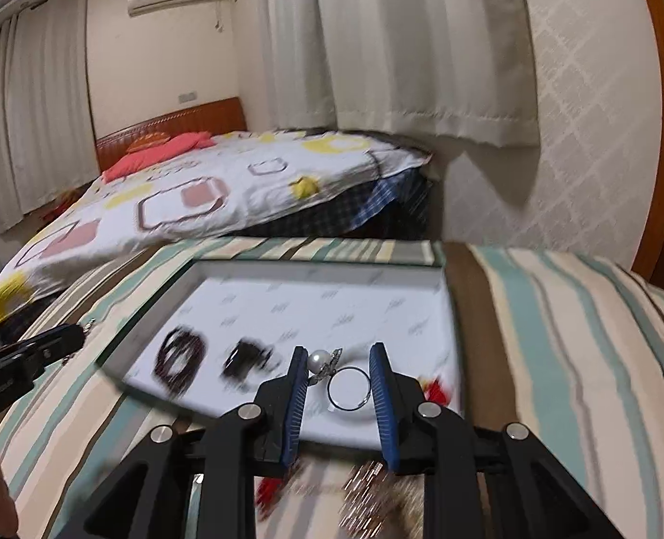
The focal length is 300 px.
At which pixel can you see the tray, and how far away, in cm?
[435,290], 32.2 cm

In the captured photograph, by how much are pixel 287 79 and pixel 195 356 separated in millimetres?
1443

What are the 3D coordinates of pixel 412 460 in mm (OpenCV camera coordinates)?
(20, 47, 59)

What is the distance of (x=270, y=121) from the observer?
1.694 metres

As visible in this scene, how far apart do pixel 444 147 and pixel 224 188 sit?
0.695 metres

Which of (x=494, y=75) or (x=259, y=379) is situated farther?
(x=494, y=75)

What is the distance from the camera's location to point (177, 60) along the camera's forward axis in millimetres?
1883

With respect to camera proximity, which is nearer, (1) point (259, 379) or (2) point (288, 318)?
(1) point (259, 379)

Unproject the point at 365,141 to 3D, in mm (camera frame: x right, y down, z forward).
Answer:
(119, -461, 989)

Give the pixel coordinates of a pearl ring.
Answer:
(346, 386)

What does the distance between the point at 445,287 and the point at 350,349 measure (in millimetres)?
116

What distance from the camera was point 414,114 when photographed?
0.800 metres

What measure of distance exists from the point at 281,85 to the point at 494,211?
1.221 m

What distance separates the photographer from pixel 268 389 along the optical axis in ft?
0.288

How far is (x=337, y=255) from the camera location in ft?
1.331

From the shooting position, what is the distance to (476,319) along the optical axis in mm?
273

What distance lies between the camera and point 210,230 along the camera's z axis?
2.170 feet

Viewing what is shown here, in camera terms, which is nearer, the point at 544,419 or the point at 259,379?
the point at 544,419

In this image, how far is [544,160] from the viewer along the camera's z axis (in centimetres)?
58.8
